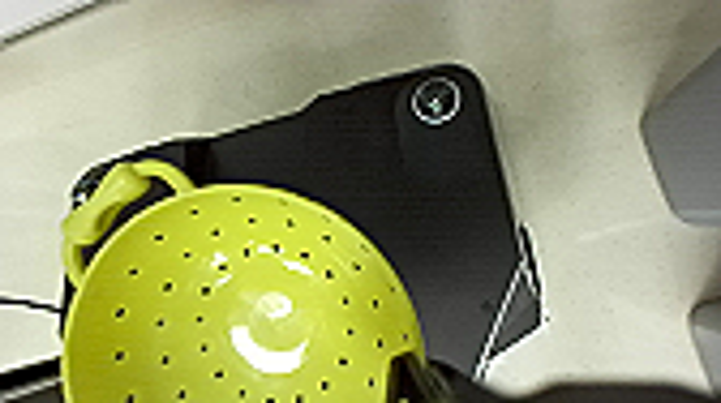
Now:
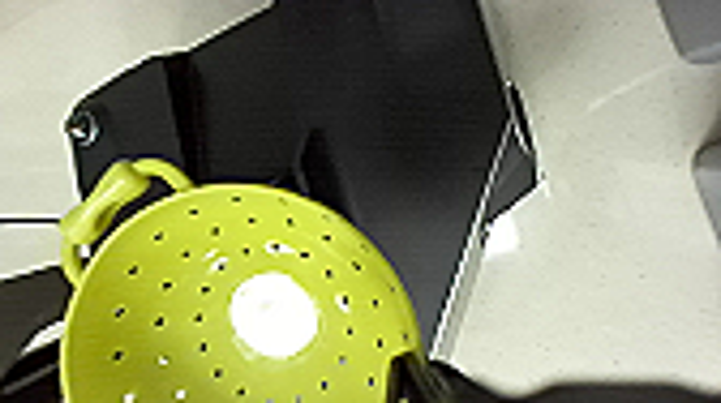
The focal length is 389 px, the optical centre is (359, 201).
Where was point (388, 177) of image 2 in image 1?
hidden
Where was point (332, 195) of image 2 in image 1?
hidden
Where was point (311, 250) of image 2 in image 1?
moved
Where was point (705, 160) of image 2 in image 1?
[702, 319]
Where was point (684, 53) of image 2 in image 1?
[676, 210]
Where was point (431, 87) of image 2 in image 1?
[445, 217]
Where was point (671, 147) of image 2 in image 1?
[667, 300]
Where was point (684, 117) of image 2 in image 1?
[678, 271]
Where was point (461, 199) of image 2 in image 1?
[467, 336]
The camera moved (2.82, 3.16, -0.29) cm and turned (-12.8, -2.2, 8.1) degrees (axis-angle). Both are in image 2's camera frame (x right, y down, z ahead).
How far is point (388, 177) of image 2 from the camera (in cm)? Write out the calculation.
In image 1: hidden, so can't triangulate
Depth by eye ≈ 42.7 cm
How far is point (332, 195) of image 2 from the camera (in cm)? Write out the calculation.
In image 1: hidden, so can't triangulate
Depth by eye ≈ 44.6 cm
